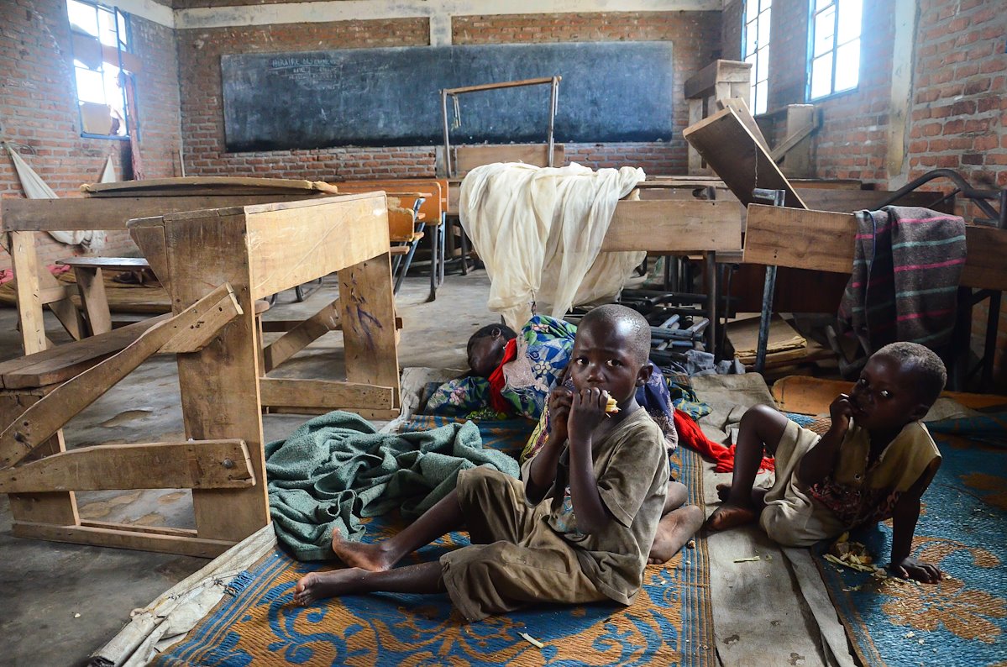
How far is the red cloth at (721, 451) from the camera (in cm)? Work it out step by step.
Edges: (673, 418), (773, 470)
True size ≈ 42.1 cm
Size in the image = sqrt((773 - 673)^2 + (470 - 418)^2) = 113 px
Focal length ≈ 720 px
Depth = focal length * true size / size in the image = 720 * 42.1 / 113 = 268.2 cm
